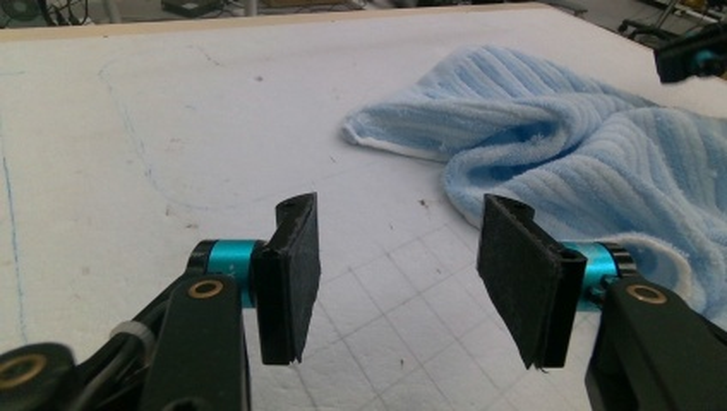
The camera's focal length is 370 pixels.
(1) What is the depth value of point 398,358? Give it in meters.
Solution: Roughly 0.138m from the viewpoint.
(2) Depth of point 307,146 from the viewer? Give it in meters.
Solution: Somewhere near 0.222m.
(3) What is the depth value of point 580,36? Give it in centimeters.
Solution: Somewhere near 48.5cm.
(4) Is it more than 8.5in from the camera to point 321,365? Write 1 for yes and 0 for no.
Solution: 0
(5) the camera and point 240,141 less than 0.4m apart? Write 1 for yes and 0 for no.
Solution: 1
